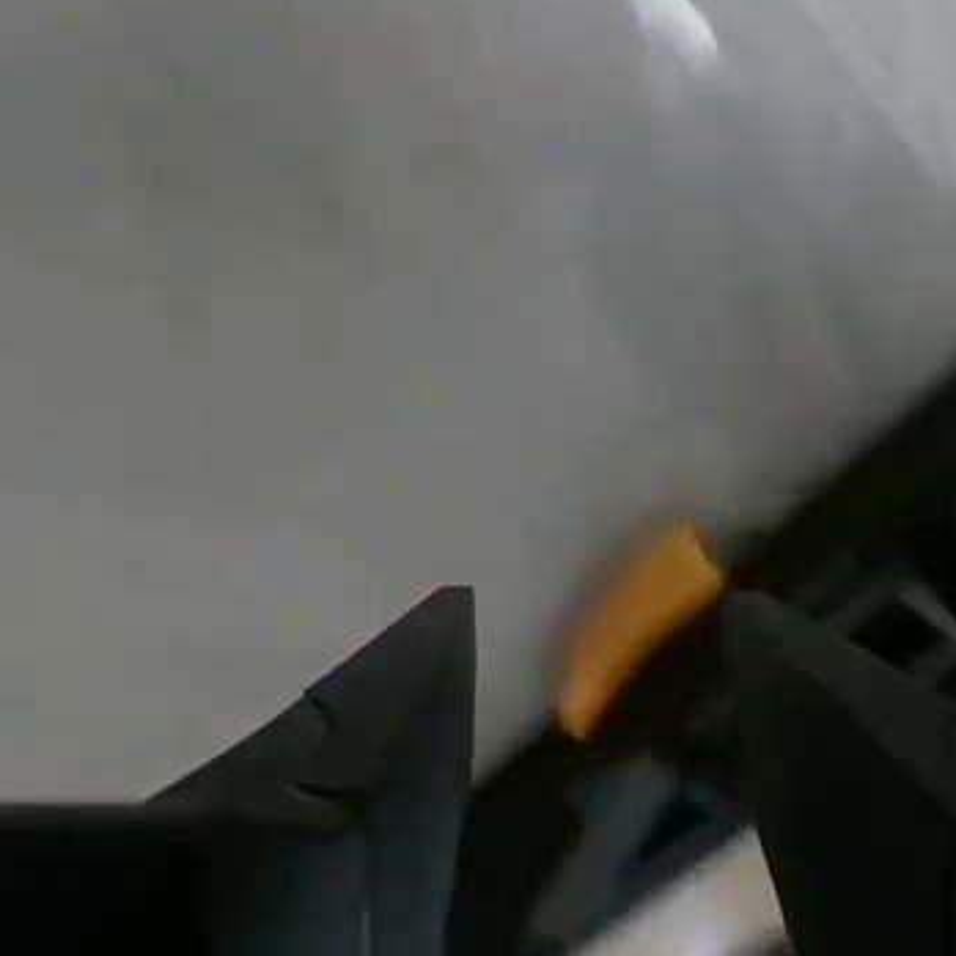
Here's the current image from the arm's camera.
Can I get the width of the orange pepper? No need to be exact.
approximately 19 millimetres
